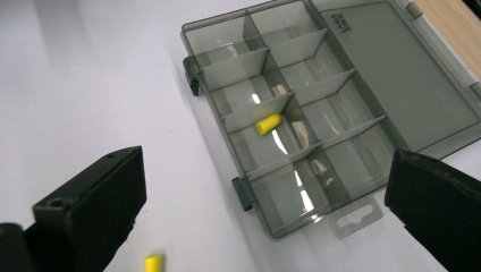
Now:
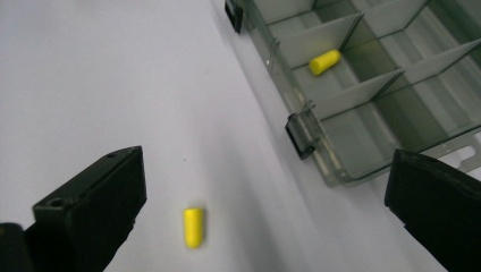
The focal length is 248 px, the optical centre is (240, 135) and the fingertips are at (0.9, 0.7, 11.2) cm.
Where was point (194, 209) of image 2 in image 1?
[154, 257]
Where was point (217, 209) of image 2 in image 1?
[174, 255]
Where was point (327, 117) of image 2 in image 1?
[266, 173]
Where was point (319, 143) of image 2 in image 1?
[255, 204]
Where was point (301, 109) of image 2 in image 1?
[242, 174]
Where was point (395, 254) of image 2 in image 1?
out of view
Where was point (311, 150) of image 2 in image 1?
[249, 208]
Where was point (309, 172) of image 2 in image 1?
[252, 221]
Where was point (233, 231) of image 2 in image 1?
out of view
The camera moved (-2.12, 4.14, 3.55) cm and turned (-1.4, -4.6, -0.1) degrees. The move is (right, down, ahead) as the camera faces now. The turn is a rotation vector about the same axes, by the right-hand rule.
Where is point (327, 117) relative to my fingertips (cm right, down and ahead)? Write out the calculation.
Same point in image 1: (266, 173)
Lens distortion: small
Without the rotation = (266, 173) rotated by (1.4, 4.6, 0.1) degrees = (286, 167)
Shift in y = 167 - 117 = 50 px
Pixels from centre = 167 - 135 = 32 px
Depth = (focal length · move down - pixels from centre · move ahead) / shift = (248 · 4.14 - 32 · 3.55) / 50 = (1026.72 - 113.6) / 50 = 913.12 / 50 = 18.3 cm
Right of the camera = (x - centre x) · depth / focal length = (327 - 240) · 18.3 / 248 = 6.4 cm
Down from the camera = (y - centre y) · depth / focal length = (117 - 135) · 18.3 / 248 = -1.3 cm
From the fingertips = (right, down, depth) - fingertips = (6.4, -1.3, 18.3) - (0.9, 0.7, 11.2) = (5.5, -2.0, 7.1) cm
Would closing now pinch that exact spot? no
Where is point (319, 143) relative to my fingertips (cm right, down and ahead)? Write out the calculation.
Same point in image 1: (255, 204)
Lens distortion: small
Without the rotation = (255, 204) rotated by (1.4, 4.6, 0.1) degrees = (275, 198)
Shift in y = 198 - 143 = 55 px
Pixels from centre = 198 - 135 = 63 px
Depth = (focal length · move down - pixels from centre · move ahead) / shift = (248 · 4.14 - 63 · 3.55) / 55 = (1026.72 - 223.65) / 55 = 803.07 / 55 = 14.6 cm
Right of the camera = (x - centre x) · depth / focal length = (319 - 240) · 14.6 / 248 = 4.7 cm
Down from the camera = (y - centre y) · depth / focal length = (143 - 135) · 14.6 / 248 = 0.5 cm
From the fingertips = (right, down, depth) - fingertips = (4.7, 0.5, 14.6) - (0.9, 0.7, 11.2) = (3.8, -0.2, 3.4) cm
Would closing now pinch that exact spot? no
